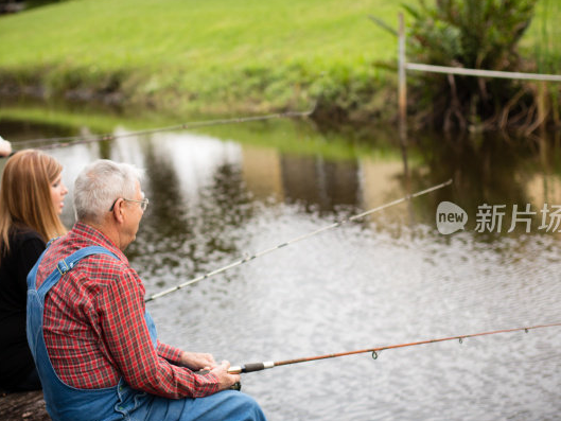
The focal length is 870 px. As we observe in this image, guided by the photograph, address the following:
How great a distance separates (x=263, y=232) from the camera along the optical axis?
847 centimetres

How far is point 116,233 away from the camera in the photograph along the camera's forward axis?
3195 mm

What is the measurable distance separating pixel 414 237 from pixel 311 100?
7.37m

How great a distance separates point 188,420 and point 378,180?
712 cm

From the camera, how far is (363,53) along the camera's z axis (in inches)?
606

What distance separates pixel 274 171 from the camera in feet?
37.5

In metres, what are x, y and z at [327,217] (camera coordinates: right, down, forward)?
(0.47, 0.07, 8.83)

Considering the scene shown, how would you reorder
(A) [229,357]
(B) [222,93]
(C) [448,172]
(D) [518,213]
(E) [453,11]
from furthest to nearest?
1. (B) [222,93]
2. (E) [453,11]
3. (C) [448,172]
4. (D) [518,213]
5. (A) [229,357]

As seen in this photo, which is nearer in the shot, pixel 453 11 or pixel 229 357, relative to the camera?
pixel 229 357

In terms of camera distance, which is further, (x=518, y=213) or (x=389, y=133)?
(x=389, y=133)

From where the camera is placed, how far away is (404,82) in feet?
39.4

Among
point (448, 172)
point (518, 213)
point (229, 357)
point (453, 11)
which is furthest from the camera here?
point (453, 11)

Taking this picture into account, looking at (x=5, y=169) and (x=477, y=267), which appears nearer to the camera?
(x=5, y=169)

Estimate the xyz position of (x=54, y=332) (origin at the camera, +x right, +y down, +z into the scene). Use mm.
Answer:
(-801, 433, 3072)

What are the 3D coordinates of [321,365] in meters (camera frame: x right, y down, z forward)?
(0.26, 0.98, 5.56)

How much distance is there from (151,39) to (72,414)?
20.7 metres

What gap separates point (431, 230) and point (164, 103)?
37.6 ft

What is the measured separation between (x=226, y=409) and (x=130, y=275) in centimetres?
75

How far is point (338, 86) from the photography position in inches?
572

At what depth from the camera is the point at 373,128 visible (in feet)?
44.3

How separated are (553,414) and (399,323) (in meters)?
1.52

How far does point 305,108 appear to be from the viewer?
1489cm

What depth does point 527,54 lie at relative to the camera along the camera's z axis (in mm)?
12656
